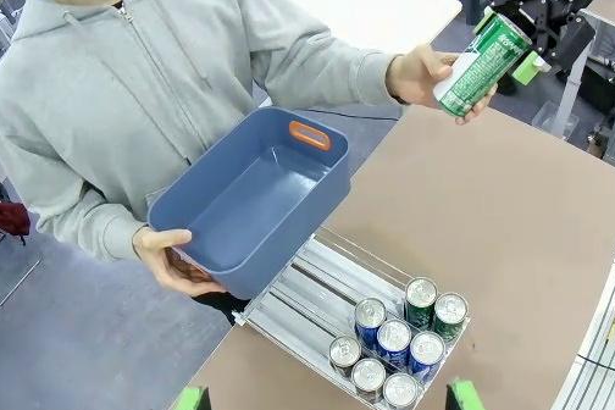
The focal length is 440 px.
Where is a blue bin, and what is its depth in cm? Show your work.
Location: (261, 190)
Edge pixels: (194, 263), (316, 124)
Apparent span = √((316 - 194)² + (263 - 124)²) = 185 px
Real span ≈ 28.7 cm
Depth = focal length · real span / apparent span = 440 · 28.7 / 185 = 68.3 cm
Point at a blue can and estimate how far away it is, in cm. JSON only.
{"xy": [370, 310], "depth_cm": 67.9}
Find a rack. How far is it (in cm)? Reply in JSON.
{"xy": [305, 308], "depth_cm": 84.2}
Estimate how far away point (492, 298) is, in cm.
80.2
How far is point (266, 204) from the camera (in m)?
0.710
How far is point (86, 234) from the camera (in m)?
0.641
